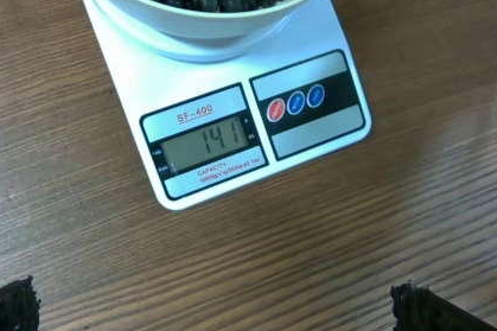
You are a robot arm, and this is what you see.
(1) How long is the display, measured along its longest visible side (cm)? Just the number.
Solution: 5.0
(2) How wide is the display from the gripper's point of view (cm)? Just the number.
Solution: 2.0
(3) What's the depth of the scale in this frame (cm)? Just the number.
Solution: 24.3
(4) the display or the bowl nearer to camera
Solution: bowl
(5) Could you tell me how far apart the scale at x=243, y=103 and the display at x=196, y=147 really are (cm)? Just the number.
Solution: 4.1
